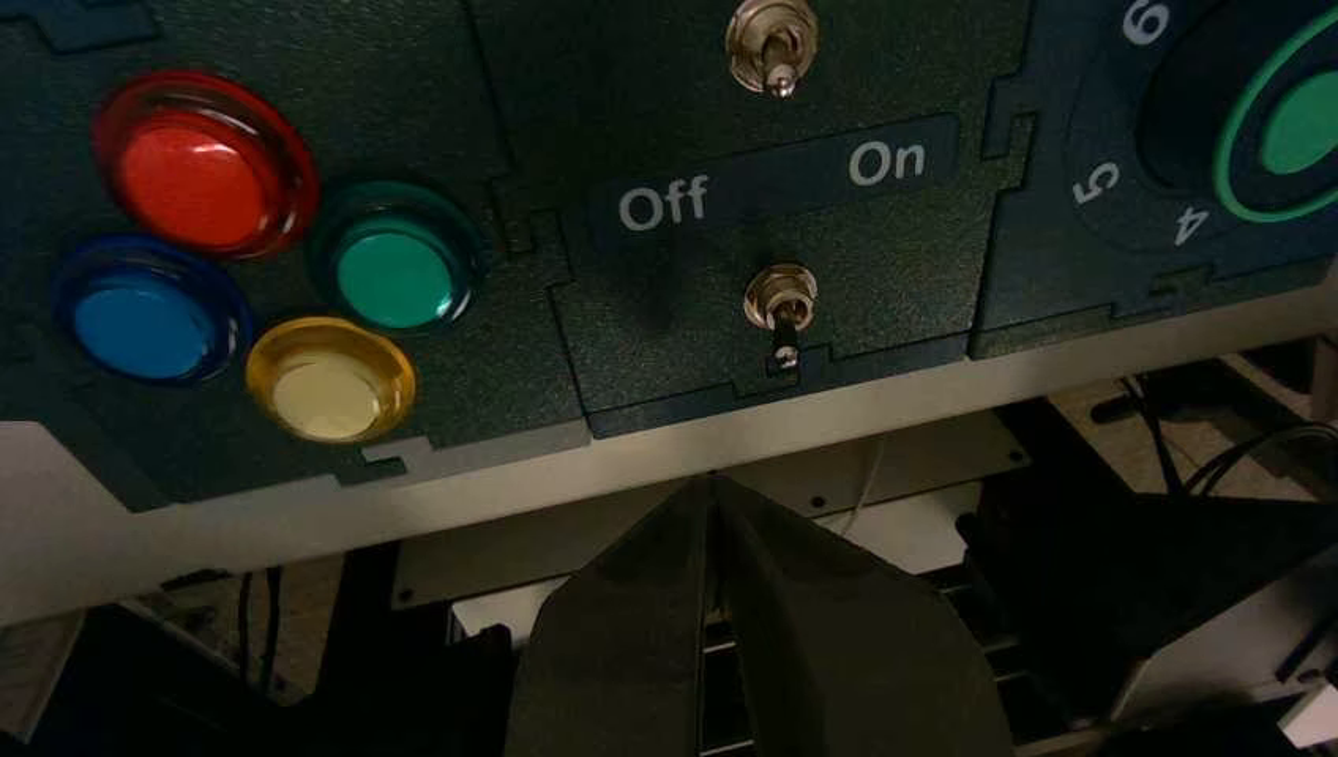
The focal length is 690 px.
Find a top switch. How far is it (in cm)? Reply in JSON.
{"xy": [773, 44], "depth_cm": 11.8}
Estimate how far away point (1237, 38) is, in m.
0.129
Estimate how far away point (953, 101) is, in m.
0.136
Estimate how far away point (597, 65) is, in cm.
11.9
